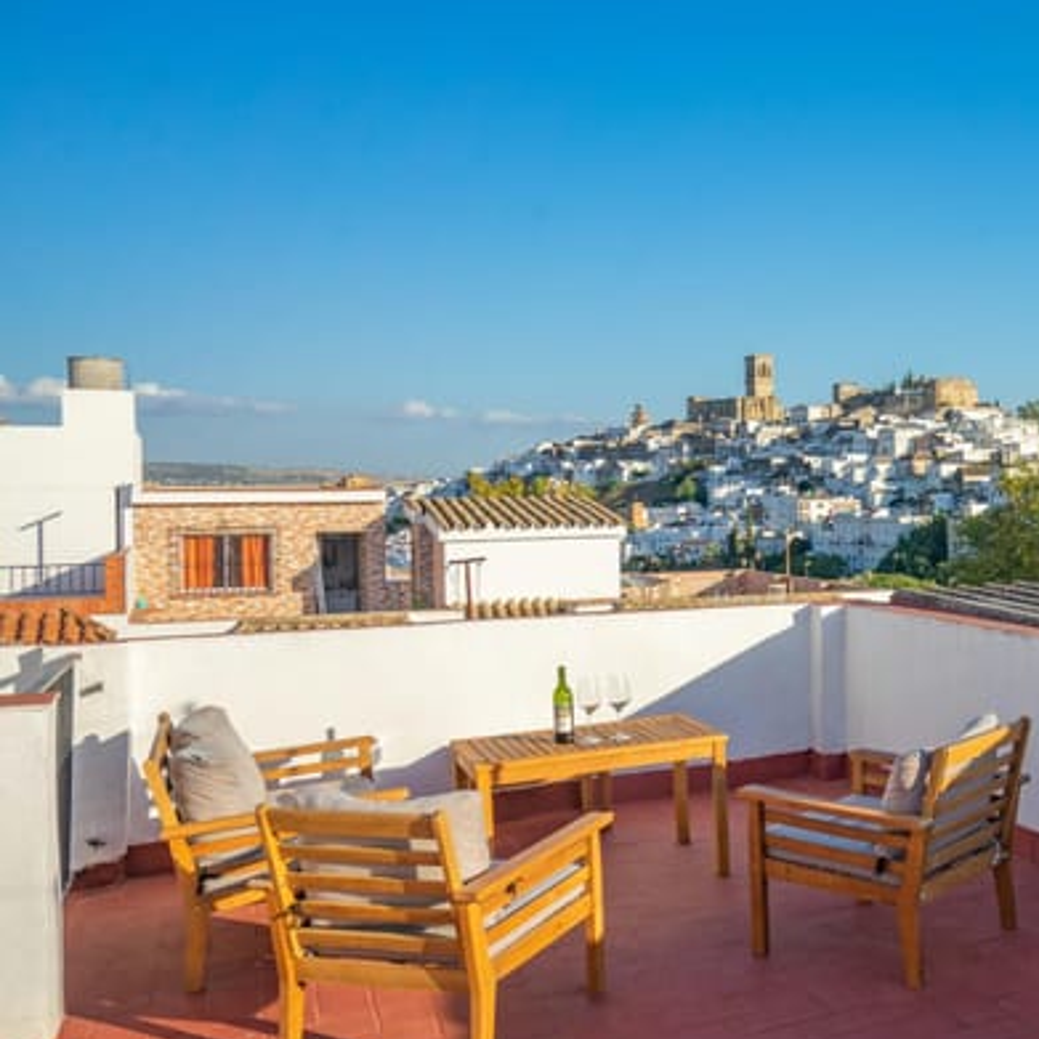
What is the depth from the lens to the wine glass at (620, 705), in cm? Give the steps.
Edges: (623, 674), (620, 729)
Physical span across the line of sight ≈ 25.9 cm
Span in pixels = sqrt((623 - 620)^2 + (729 - 674)^2) = 55 px
Focal length ≈ 1100 px
Depth = focal length * physical span / span in pixels = 1100 * 25.9 / 55 = 518.0 cm
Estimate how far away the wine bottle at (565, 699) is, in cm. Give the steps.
Edges: (562, 664), (564, 744)
Physical span across the line of sight ≈ 34.4 cm
Span in pixels = sqrt((564 - 562)^2 + (744 - 664)^2) = 80 px
Depth = focal length * physical span / span in pixels = 1100 * 34.4 / 80 = 473.0 cm
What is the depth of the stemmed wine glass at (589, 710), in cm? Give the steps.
Edges: (590, 677), (586, 743)
Physical span across the line of sight ≈ 31.2 cm
Span in pixels = sqrt((590 - 586)^2 + (743 - 677)^2) = 66 px
Depth = focal length * physical span / span in pixels = 1100 * 31.2 / 66 = 520.0 cm
